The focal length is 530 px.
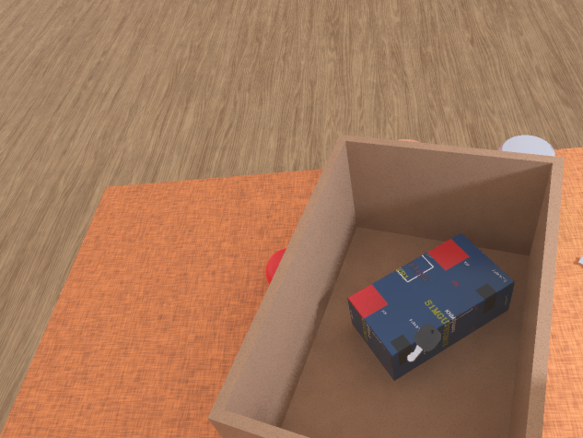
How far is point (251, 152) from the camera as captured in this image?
2.231 meters

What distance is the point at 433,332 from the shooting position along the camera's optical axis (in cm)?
58.7

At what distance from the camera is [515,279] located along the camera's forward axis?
680mm

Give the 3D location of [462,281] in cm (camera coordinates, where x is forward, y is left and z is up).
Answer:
(62.0, -20.2, -7.4)

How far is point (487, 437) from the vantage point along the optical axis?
0.561 metres

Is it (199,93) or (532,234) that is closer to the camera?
(532,234)

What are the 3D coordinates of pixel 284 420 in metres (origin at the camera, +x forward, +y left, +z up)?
(0.612, 0.009, -0.234)

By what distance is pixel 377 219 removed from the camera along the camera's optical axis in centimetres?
75.7

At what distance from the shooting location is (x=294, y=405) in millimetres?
622

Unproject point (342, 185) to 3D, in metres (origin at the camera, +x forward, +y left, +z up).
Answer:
(0.682, -0.066, 0.043)

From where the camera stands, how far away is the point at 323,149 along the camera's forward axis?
7.088 ft

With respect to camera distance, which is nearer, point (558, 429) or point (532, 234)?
point (558, 429)

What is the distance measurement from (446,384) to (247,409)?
0.242m

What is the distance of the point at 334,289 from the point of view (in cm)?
72.0

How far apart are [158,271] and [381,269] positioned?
335 millimetres

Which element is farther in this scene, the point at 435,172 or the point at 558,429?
the point at 435,172

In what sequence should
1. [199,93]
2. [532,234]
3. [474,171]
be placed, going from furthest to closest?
[199,93], [532,234], [474,171]

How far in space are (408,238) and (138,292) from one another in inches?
15.87

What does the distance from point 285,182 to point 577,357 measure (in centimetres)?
49.0

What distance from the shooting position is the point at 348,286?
719mm

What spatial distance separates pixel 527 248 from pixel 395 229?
0.175 m

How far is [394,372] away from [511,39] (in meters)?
2.277

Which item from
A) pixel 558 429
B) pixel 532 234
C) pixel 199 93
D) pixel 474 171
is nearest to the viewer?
pixel 558 429
